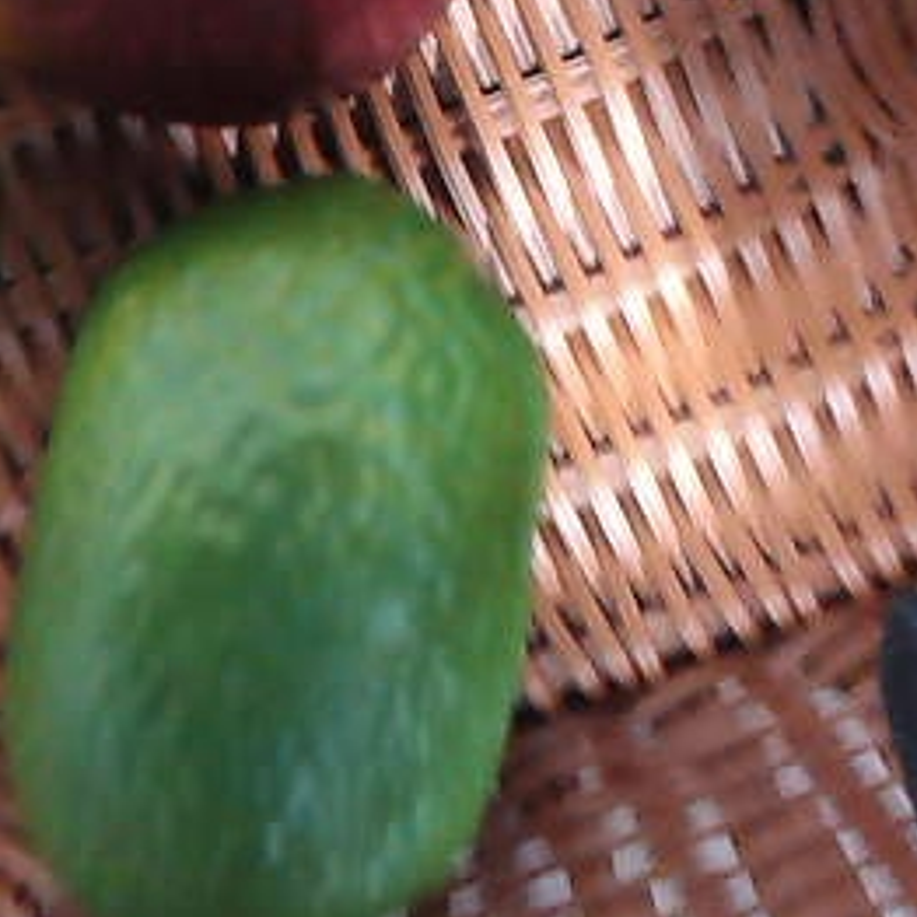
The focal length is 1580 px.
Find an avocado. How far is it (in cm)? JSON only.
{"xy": [278, 582], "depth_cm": 14.1}
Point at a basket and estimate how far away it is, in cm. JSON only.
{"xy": [803, 124], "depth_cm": 18.6}
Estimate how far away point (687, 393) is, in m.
0.193
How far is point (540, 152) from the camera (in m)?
0.190
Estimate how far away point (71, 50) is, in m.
0.149
